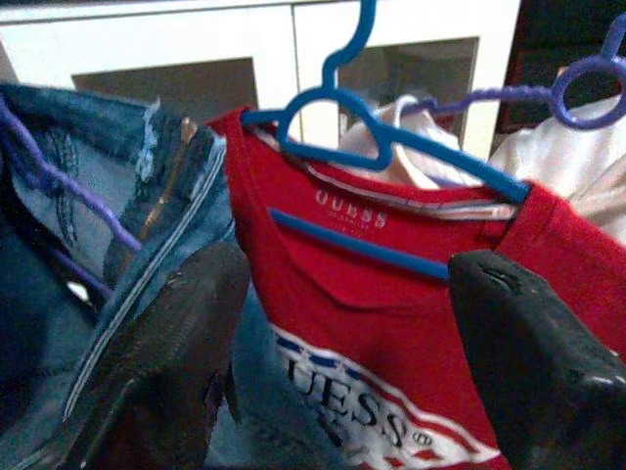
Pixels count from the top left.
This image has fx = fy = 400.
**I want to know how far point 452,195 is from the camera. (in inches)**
7.5

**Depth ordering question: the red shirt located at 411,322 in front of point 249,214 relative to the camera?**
yes

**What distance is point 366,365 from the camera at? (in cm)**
27.1

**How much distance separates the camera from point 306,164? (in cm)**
24.2

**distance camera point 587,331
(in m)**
0.065

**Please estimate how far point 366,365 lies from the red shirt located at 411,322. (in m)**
0.060

